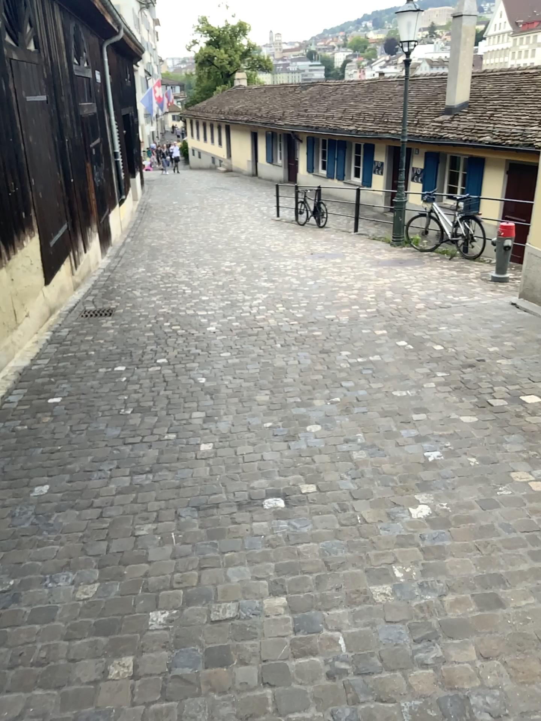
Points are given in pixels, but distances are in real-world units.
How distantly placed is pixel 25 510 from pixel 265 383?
76.7 inches

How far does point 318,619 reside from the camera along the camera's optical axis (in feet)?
6.78

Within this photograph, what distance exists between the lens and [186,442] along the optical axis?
11.6 ft

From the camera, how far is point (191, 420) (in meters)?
3.85

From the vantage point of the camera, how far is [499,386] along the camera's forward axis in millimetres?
4039

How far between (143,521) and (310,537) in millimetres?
771

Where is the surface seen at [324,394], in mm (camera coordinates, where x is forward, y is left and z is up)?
(4141, -375, -286)

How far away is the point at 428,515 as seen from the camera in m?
2.62

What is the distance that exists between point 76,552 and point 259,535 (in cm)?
77

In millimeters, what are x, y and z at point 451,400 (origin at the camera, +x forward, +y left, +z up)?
(3883, -1167, -304)

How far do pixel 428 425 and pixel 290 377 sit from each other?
4.08 ft

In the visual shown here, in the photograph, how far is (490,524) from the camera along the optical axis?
8.30 feet

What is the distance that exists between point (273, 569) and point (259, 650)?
41 centimetres

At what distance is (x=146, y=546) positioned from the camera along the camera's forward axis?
255 cm

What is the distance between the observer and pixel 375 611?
6.85 ft

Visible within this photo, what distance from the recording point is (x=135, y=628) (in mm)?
2092

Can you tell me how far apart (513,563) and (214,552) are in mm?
1163

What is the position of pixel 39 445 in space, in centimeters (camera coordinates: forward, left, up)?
(367, 140, -56)
